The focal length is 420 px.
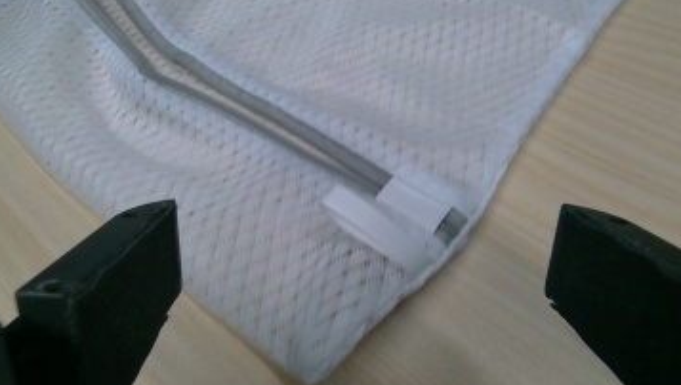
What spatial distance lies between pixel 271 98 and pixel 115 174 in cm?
7.1

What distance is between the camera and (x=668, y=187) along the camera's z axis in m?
0.159

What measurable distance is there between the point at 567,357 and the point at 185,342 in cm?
11.5

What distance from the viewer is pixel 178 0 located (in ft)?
0.744

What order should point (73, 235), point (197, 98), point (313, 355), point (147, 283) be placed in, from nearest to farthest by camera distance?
point (147, 283), point (313, 355), point (73, 235), point (197, 98)

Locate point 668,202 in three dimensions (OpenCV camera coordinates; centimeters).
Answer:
(11.9, 0.4, 15.6)

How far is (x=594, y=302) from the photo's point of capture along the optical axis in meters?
0.077

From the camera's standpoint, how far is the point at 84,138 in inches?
6.54

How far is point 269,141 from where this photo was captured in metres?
0.167

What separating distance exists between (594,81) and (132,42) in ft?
0.739

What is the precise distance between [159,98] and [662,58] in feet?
0.763

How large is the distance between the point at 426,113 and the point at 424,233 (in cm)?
5.7

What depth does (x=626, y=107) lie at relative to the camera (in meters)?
0.182

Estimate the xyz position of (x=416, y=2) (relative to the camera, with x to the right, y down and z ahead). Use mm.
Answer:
(41, -102, 223)

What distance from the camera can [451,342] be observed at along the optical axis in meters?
0.128

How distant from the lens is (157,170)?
0.158 m

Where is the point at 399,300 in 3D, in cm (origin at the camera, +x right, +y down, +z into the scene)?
(1.9, 3.5, 13.5)

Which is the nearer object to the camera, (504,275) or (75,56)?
(504,275)

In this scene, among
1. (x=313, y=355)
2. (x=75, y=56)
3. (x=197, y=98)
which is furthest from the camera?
(x=75, y=56)

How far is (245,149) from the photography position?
16.5cm

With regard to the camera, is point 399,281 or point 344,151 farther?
point 344,151

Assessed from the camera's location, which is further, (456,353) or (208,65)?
(208,65)

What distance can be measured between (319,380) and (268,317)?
0.025 meters
